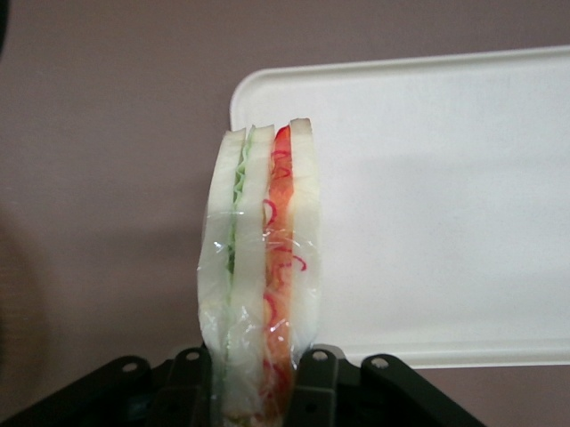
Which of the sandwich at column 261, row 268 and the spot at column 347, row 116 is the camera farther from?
The spot at column 347, row 116, by depth.
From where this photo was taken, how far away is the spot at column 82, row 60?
It's 30.4 cm away.
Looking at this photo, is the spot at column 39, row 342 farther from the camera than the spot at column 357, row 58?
yes
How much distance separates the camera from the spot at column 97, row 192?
Depth: 31.7 cm.
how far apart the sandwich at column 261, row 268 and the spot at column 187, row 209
Approximately 20.3 cm.
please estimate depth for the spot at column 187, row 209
Depth: 31.5 cm.
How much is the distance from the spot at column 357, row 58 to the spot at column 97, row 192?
Looks like 26.1 cm.
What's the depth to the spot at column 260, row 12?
Looks like 29.1 cm.
